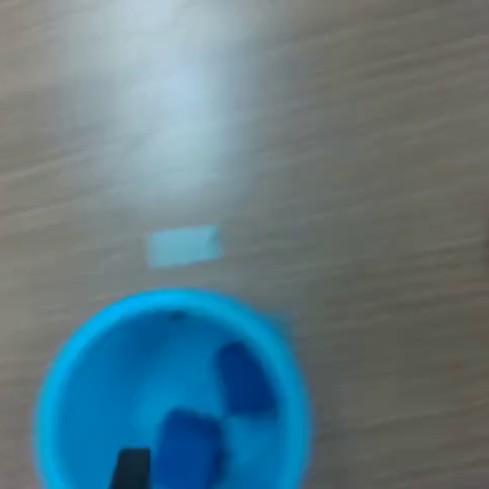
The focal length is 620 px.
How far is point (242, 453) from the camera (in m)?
0.287
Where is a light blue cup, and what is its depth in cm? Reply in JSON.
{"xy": [137, 364], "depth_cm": 29.1}
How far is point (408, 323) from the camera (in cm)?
28.3
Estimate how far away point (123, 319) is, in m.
0.231
